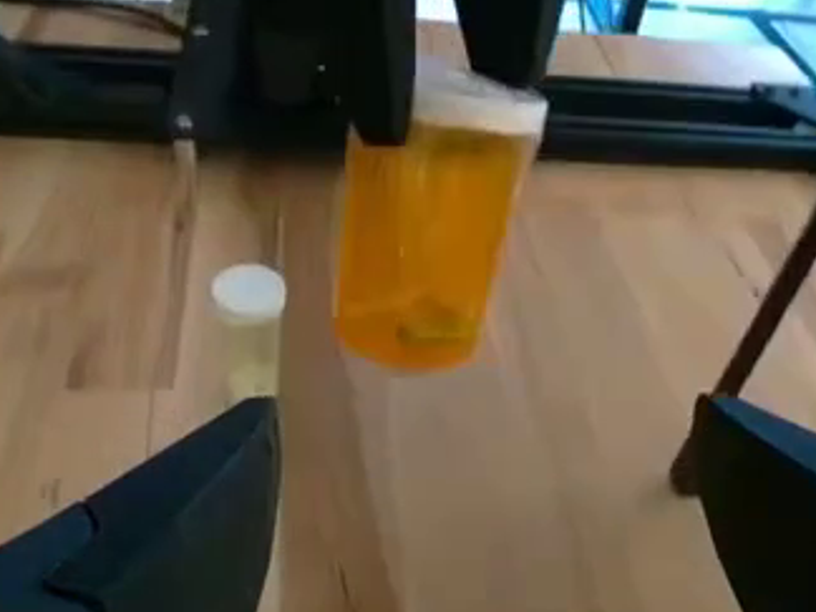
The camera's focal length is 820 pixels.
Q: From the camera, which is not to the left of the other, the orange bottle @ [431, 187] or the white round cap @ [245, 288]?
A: the orange bottle
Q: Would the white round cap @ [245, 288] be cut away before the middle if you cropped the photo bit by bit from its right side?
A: no
